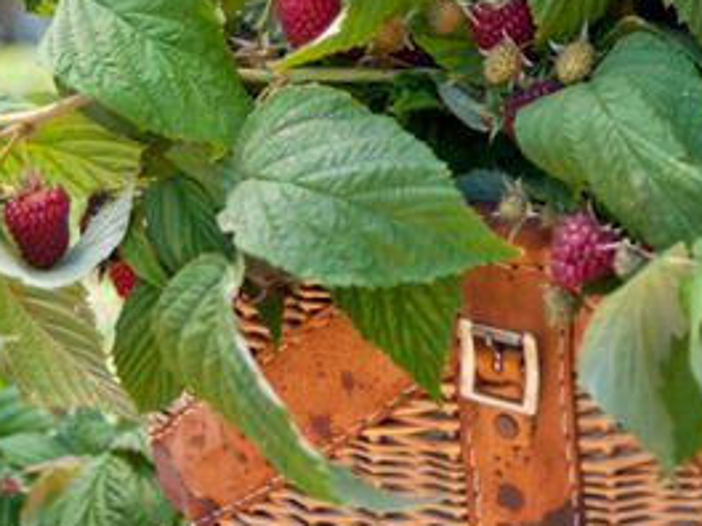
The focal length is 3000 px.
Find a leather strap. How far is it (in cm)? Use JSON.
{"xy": [527, 466], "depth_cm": 119.4}
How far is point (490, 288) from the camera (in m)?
1.187
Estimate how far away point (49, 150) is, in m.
1.185
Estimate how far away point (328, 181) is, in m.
1.126
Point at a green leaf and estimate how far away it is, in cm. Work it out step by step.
Pixel: (349, 197)
Endpoints: (237, 150), (501, 259)
Apparent size = sqrt((501 - 237)**2 + (259 - 150)**2) = 286 px
Actual size ~ 10.6 cm
Distance = focal length * actual size / apparent size = 3000 * 10.6 / 286 = 111.2 cm
